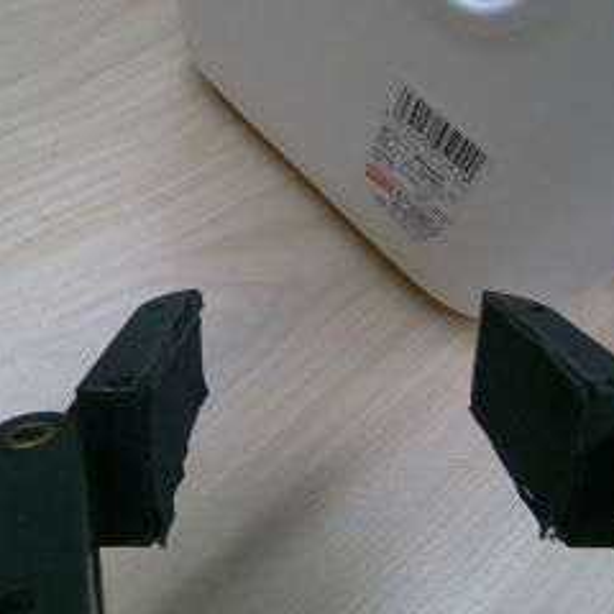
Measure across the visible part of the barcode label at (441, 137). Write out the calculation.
Physical span ≈ 2.3 cm
Endpoints: (400, 100), (476, 169)
Apparent span = √((476 - 400)² + (169 - 100)²) = 103 px
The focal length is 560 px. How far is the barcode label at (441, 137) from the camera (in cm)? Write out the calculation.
Depth = focal length × physical span / apparent span = 560 × 2.3 / 103 = 12.5 cm
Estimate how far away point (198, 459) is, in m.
0.14
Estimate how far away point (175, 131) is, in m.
0.19
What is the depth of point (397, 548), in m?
0.14
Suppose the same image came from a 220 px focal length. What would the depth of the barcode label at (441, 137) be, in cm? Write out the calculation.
Depth = focal length × physical span / apparent span = 220 × 2.3 / 103 = 4.9 cm
